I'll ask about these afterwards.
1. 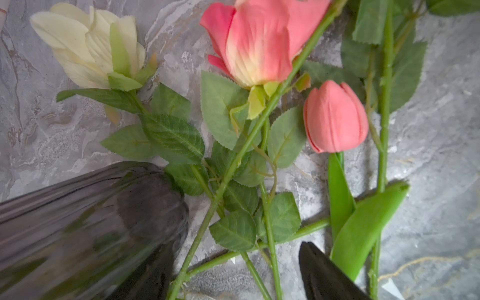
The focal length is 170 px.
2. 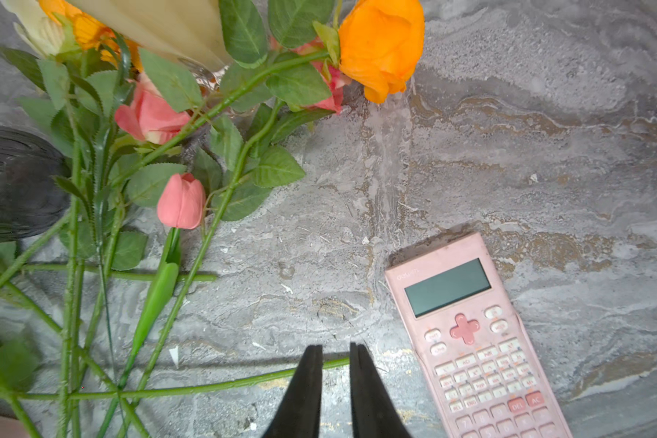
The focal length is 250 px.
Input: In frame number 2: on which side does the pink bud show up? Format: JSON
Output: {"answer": "left"}
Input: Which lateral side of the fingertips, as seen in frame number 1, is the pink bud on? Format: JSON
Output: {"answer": "right"}
